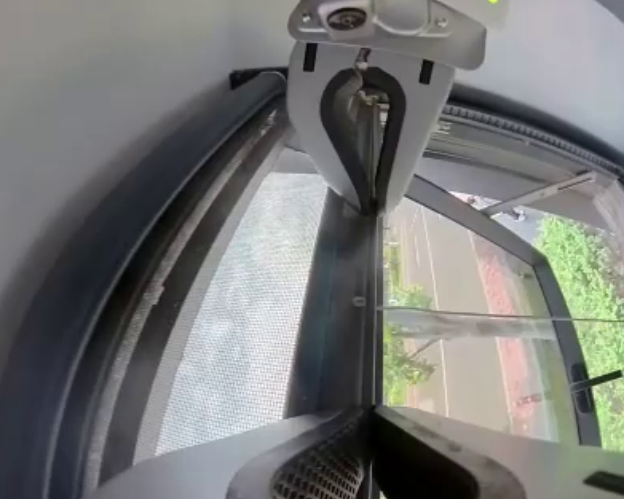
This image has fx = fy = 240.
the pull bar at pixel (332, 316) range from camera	12.1 centimetres
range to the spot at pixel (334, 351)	11.2 centimetres
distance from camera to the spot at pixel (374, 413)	8.4 centimetres
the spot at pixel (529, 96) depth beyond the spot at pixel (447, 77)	21.0 centimetres
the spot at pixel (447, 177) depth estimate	47.2 centimetres
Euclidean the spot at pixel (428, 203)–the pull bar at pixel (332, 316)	46.8 centimetres
